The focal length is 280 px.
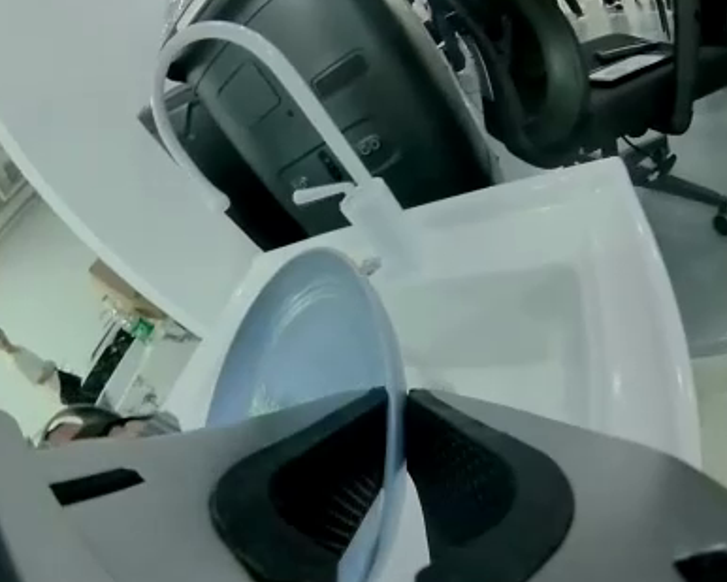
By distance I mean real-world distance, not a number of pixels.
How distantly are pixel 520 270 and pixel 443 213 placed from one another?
130 mm

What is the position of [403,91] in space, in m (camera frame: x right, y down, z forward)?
(0.075, -0.408, 0.492)

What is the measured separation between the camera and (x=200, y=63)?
51.2 cm

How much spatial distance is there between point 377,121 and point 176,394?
67.8 centimetres

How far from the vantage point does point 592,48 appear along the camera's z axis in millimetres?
462

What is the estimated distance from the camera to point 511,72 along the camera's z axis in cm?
42.5

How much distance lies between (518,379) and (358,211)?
0.278 meters

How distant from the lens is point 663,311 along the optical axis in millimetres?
129

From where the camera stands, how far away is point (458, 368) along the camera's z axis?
1.259 feet

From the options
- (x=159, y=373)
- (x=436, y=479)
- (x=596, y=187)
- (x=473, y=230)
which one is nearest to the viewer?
(x=436, y=479)

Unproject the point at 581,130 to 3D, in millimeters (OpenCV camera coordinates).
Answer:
(383, -276, 364)

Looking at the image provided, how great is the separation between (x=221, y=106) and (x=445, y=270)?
2.261 feet

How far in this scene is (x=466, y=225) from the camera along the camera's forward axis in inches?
12.51

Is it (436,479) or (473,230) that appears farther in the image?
(473,230)

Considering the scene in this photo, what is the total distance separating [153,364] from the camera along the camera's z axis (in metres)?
0.745

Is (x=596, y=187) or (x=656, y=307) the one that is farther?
(x=596, y=187)

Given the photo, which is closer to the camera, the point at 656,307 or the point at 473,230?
the point at 656,307

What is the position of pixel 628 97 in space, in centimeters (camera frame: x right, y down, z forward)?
(46.8, -33.5, 30.3)

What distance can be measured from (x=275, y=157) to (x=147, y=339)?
657 millimetres

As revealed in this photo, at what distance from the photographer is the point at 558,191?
0.241 meters

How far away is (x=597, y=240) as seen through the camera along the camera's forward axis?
193 millimetres

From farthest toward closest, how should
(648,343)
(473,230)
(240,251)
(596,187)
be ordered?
(240,251), (473,230), (596,187), (648,343)

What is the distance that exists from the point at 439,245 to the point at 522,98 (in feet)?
1.390
